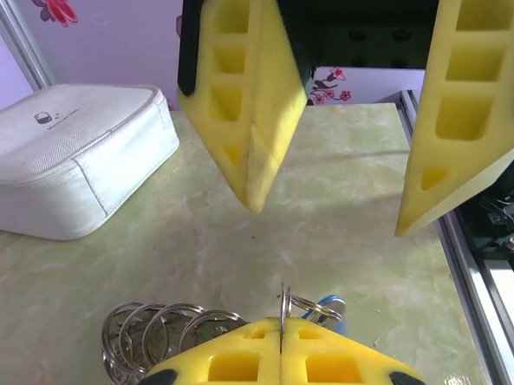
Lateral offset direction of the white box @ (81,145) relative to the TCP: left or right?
The answer is left.
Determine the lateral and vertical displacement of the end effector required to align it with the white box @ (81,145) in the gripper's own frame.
It's 23.4 cm left and 5.5 cm down in the gripper's frame.
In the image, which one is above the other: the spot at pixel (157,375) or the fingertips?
In the image, the fingertips are above the spot at pixel (157,375).
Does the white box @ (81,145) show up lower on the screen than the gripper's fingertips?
No.
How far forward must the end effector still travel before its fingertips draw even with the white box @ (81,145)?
That'd be 30.5 cm.
